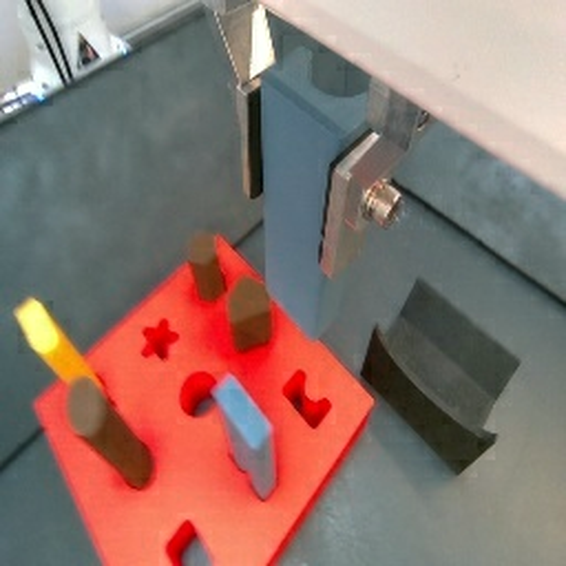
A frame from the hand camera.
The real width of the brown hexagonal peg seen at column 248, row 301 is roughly 4 cm.
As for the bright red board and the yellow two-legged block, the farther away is the bright red board.
